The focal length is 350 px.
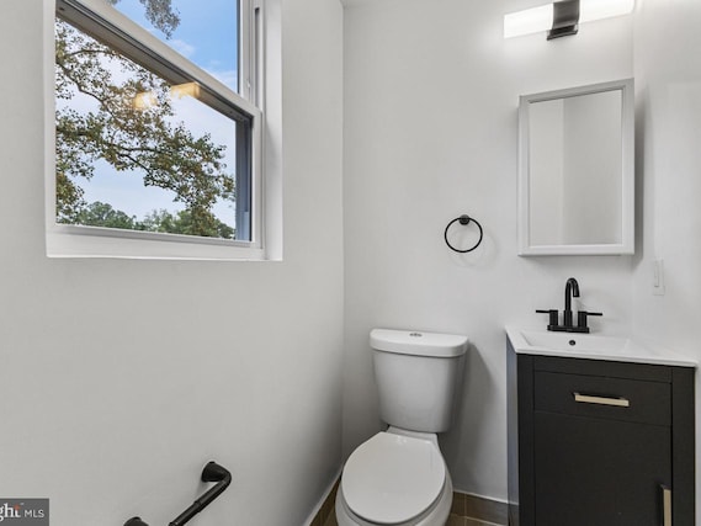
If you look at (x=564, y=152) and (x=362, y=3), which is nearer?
(x=564, y=152)

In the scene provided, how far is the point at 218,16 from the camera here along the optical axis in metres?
1.15

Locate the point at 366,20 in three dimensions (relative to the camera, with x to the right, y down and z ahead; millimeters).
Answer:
(86, -1280, 1852)

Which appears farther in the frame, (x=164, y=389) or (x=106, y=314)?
(x=164, y=389)

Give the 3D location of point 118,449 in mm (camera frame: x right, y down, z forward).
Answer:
(-455, 366, 703)

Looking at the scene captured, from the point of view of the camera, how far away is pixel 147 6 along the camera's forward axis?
881 mm

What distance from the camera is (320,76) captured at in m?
1.64

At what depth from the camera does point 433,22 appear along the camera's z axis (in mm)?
1736

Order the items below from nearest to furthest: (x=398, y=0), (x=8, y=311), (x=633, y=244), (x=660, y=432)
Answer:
(x=8, y=311)
(x=660, y=432)
(x=633, y=244)
(x=398, y=0)

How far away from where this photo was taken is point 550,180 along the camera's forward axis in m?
1.52

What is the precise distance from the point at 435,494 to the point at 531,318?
2.82 ft

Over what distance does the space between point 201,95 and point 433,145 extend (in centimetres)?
110

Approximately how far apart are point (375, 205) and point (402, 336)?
693 mm

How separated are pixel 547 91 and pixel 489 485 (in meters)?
1.83

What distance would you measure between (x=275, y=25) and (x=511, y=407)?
172cm

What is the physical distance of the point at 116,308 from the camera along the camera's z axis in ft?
2.27

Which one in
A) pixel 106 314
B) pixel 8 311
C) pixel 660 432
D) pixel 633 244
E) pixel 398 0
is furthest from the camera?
pixel 398 0

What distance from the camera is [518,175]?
1567 millimetres

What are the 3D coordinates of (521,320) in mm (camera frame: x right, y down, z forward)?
(789, 266, 1597)

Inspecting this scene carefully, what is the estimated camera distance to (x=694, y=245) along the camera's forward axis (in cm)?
103

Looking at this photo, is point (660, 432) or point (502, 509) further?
point (502, 509)

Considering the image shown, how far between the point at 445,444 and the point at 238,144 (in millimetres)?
1646

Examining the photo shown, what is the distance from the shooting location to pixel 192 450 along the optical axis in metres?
0.88
